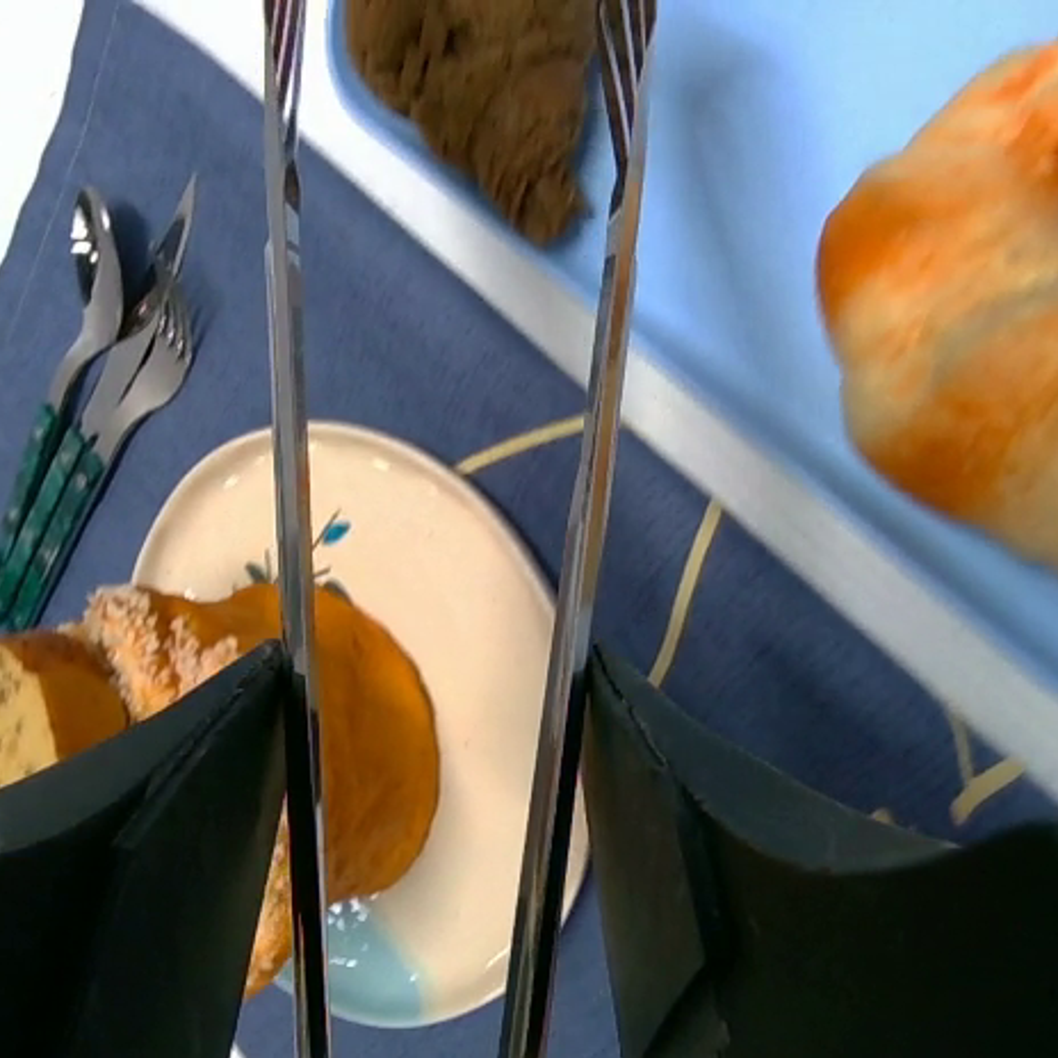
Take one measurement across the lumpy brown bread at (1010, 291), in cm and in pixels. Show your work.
Actual span ~ 10.0 cm
Edge pixels: (1010, 58), (1010, 546)
Apparent span = 546 - 58 = 488 px
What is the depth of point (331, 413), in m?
0.303
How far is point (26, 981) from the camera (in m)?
0.061
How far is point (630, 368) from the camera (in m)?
0.246
